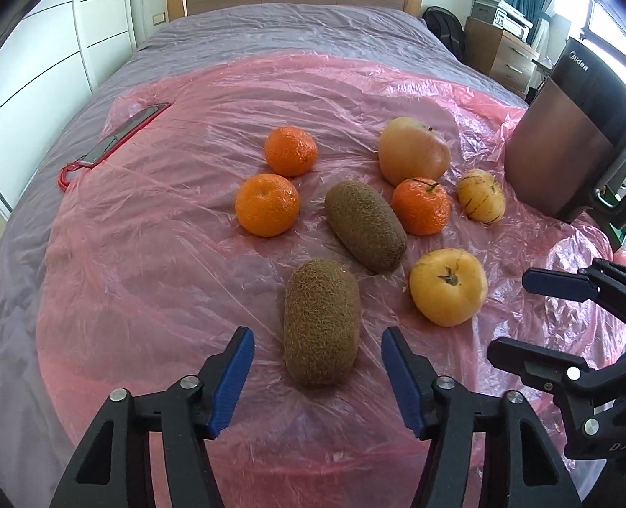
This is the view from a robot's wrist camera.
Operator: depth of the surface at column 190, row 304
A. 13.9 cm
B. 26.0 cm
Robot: A. 13.9 cm
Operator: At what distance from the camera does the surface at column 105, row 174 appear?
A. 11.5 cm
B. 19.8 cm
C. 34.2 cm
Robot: B. 19.8 cm
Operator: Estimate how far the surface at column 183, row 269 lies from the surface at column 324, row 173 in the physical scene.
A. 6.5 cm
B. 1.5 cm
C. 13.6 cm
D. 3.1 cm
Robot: C. 13.6 cm
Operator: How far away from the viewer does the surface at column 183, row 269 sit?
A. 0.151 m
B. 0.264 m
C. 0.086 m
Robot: A. 0.151 m
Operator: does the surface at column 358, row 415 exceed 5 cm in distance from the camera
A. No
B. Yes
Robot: B. Yes
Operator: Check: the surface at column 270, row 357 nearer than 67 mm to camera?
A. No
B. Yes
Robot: A. No
